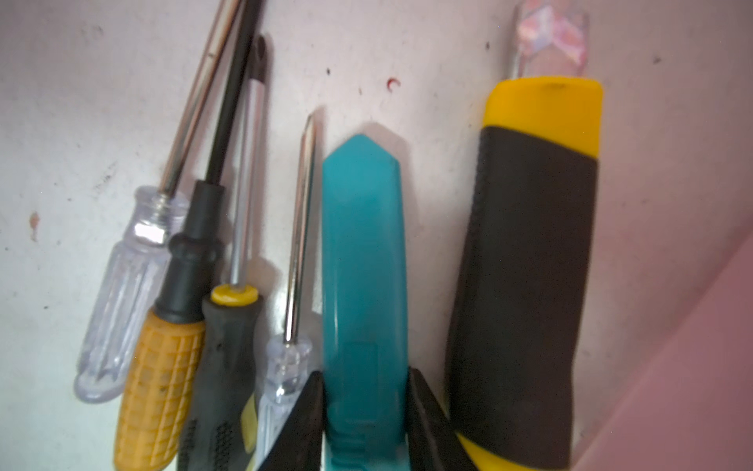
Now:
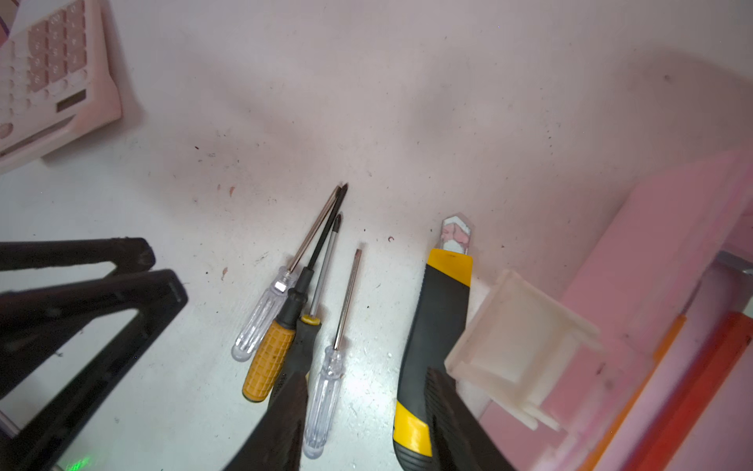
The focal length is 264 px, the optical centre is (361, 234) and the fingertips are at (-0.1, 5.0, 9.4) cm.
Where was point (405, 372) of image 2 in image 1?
[466, 378]
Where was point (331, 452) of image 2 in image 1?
out of view
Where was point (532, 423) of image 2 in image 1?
out of view
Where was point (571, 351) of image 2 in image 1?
out of view
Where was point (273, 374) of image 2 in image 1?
[171, 419]
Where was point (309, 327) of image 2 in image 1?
[229, 312]
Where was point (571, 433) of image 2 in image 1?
out of view
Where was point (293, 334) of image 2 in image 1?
[200, 331]
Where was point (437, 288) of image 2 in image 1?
[519, 184]
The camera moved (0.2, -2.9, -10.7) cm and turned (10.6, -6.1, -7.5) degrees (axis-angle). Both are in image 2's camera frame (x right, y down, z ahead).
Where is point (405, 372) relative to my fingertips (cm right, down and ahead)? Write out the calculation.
In image 1: (466, 378)
Lens distortion: small
Without the rotation = (466, 378) rotated by (-10.6, 6.1, 7.5) degrees = (491, 477)
Parallax in y = 477 - 372 = 105 px
Pixels from centre = 477 - 234 = 243 px
Depth = (focal length · move down - pixels from centre · move ahead) / parallax = (264 · (-2.9) - 243 · (-10.7)) / 105 = (-765.6 - (-2600.1)) / 105 = 1834.5 / 105 = 17.5 cm
Right of the camera ≈ 2.9 cm
Down from the camera ≈ 8.5 cm
Offset = (right, down, depth) - fingertips = (2.9, 8.5, 17.5) - (-0.1, 5.0, 9.4) = (3.0, 3.5, 8.1) cm
Would the fingertips close on that exact spot? no
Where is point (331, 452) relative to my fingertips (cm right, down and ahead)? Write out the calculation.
In image 1: out of view, so can't triangulate
Depth by eye ≈ 19.8 cm
Right of the camera ≈ -2.2 cm
Down from the camera ≈ 15.3 cm
Offset = (right, down, depth) - fingertips = (-2.2, 15.3, 19.8) - (-0.1, 5.0, 9.4) = (-2.1, 10.3, 10.4) cm
Would the fingertips close on that exact spot? no
